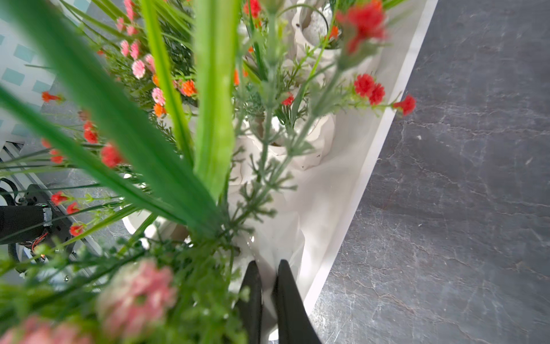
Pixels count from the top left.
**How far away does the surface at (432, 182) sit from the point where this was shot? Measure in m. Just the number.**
0.196

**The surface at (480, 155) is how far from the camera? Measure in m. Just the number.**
0.187

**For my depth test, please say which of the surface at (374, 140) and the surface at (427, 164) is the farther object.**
surface at (427, 164)

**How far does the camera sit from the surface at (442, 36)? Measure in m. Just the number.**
0.214

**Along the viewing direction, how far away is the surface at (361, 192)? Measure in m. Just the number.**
0.148

